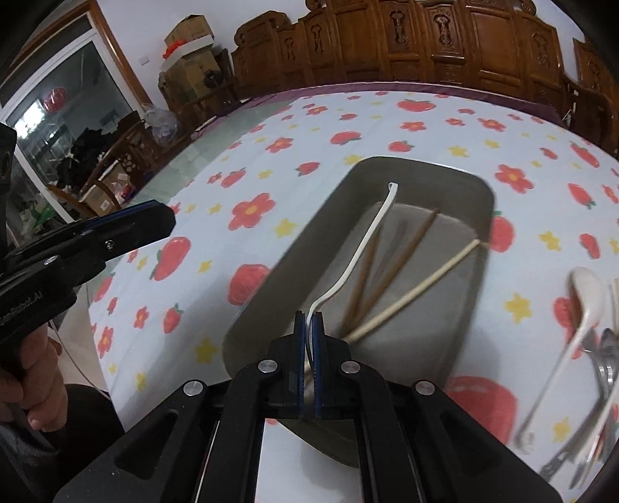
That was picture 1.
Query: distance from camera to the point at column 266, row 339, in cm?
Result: about 16.7 centimeters
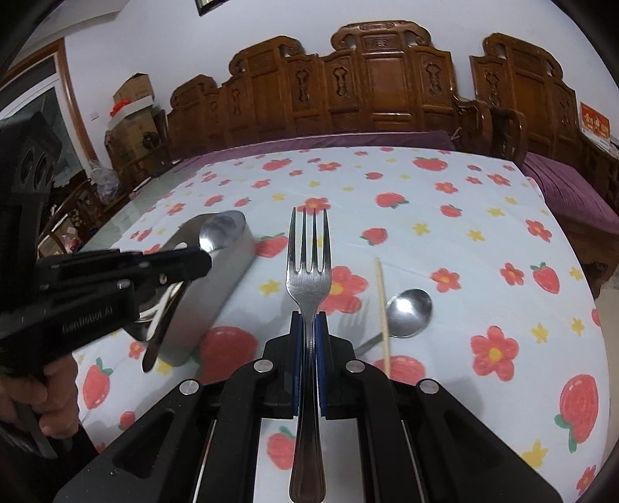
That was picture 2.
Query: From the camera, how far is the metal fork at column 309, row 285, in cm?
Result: about 13.8 centimeters
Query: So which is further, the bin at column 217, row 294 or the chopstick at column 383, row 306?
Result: the bin
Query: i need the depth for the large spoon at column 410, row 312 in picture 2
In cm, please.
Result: about 19.3 centimeters
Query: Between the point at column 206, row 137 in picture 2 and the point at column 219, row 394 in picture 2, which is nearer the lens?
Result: the point at column 219, row 394 in picture 2
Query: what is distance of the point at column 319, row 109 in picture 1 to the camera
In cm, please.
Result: about 48.2 centimeters
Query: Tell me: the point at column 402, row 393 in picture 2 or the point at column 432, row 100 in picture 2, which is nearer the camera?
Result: the point at column 402, row 393 in picture 2
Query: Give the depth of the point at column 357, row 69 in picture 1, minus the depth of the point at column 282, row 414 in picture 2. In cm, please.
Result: 86.8 centimeters
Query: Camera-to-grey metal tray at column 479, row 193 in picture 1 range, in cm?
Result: about 14.7 centimeters
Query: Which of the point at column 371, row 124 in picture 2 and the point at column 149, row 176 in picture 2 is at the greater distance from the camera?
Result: the point at column 149, row 176 in picture 2
